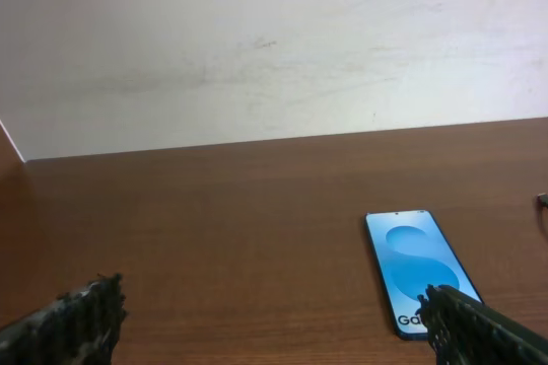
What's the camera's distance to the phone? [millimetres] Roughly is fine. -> roughly 317 mm
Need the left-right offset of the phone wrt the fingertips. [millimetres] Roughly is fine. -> right by 133 mm
